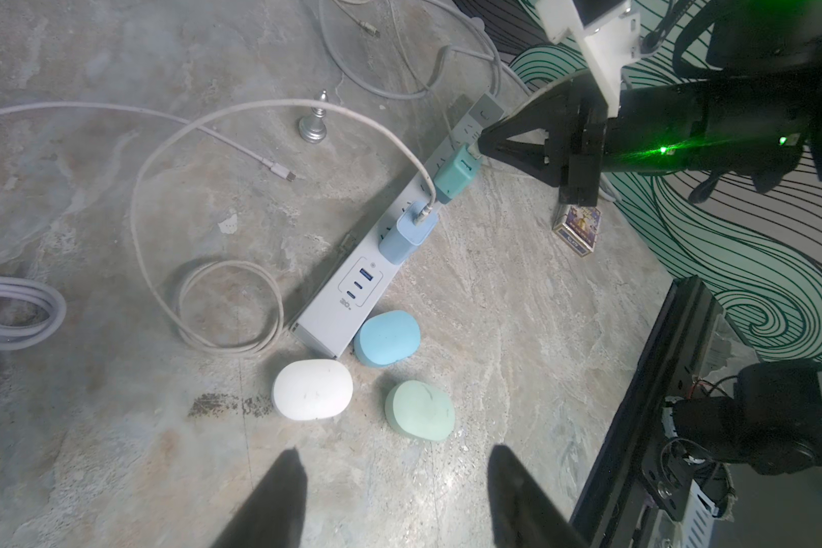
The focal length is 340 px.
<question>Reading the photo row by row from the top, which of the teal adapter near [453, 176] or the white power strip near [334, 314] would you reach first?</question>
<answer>the teal adapter</answer>
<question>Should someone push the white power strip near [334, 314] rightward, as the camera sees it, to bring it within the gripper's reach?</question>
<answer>yes</answer>
